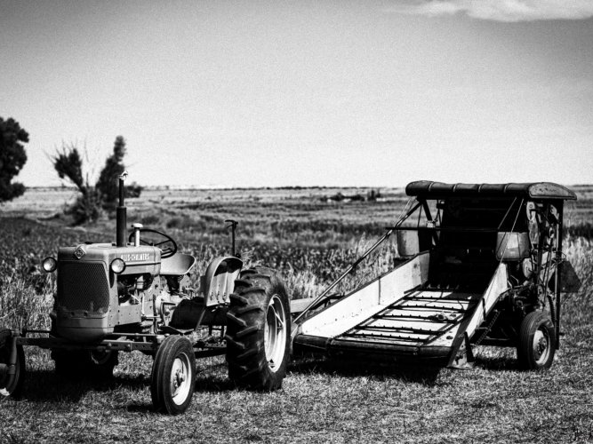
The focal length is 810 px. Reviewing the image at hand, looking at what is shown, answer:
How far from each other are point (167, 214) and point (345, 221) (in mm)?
13625

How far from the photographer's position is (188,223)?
49765 millimetres

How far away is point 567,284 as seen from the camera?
11008 mm

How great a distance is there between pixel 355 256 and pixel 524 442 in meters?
13.3

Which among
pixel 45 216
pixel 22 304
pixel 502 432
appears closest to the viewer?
pixel 502 432

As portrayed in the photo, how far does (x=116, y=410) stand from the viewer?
7.33m

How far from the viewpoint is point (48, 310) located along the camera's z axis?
39.9 feet

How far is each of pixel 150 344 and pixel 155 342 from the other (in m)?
0.08

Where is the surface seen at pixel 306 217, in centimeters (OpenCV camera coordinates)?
(82, -41, 6831)

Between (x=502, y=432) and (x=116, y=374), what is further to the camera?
(x=116, y=374)

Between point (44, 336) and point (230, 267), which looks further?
point (44, 336)

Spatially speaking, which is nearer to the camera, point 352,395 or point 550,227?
point 352,395

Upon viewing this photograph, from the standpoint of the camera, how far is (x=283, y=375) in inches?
331

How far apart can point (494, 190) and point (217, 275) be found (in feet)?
13.0

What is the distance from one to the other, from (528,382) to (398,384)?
1.47 meters

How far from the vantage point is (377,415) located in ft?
24.3

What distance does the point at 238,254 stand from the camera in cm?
912

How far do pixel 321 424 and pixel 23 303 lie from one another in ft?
21.4

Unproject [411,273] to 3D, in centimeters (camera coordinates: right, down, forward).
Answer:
(158, 72, 1115)

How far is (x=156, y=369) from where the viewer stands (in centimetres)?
689

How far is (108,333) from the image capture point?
723cm

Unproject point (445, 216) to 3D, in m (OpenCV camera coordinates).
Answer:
(2.14, -0.08, 11.58)

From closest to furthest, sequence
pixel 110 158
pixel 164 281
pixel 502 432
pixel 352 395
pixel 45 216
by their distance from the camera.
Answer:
pixel 502 432 < pixel 352 395 < pixel 164 281 < pixel 110 158 < pixel 45 216
